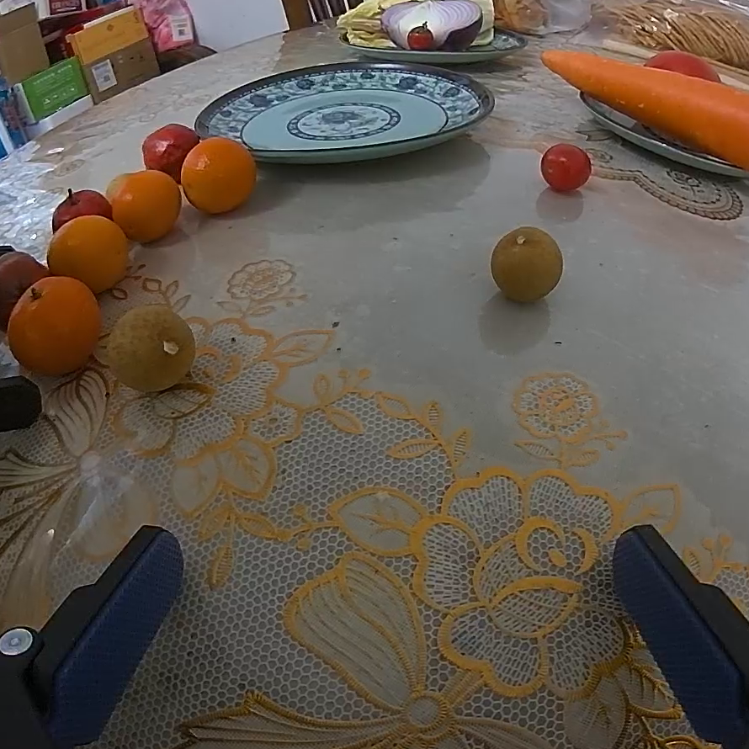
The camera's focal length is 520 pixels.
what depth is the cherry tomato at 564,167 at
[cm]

21.6 centimeters

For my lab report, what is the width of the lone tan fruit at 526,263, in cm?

2.4 centimeters

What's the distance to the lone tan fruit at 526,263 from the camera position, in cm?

16.0 centimeters

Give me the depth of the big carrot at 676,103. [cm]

22.8 centimeters

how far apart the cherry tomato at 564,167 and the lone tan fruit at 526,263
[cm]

9.0 centimeters

